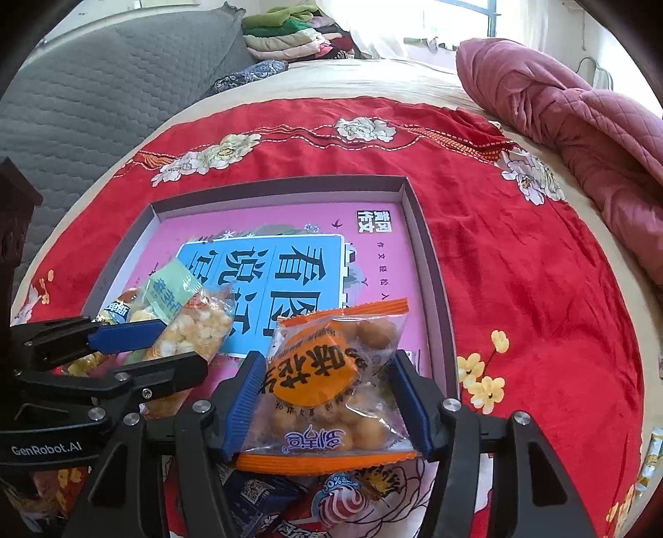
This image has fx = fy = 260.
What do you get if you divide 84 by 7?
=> Dividing 84 by 7 gives 12.
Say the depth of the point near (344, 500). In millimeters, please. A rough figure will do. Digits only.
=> 91
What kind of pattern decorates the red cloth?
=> It has white and yellow flowers on it.
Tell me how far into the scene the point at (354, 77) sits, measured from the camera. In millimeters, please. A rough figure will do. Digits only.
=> 645
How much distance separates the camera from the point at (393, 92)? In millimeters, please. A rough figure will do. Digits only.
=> 508
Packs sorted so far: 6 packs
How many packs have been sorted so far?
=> 6 packs
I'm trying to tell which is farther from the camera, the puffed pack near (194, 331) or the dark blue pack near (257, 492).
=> puffed pack
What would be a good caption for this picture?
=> Gripper reaching for a snack pack
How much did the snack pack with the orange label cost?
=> Can't tell from the photo.
